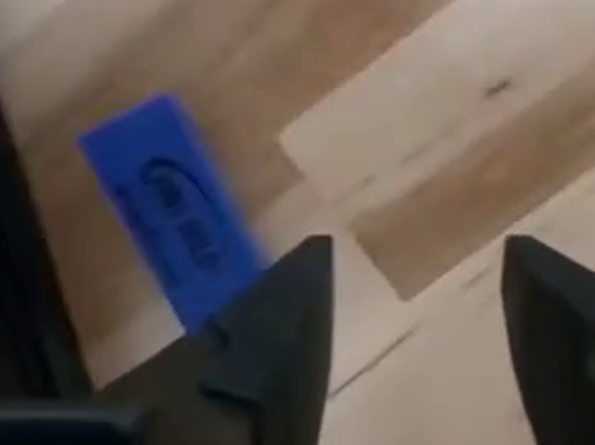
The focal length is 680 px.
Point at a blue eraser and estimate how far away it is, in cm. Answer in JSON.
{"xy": [174, 205], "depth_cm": 13.4}
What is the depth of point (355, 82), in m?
0.134
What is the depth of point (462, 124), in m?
0.137
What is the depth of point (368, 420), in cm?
14.8
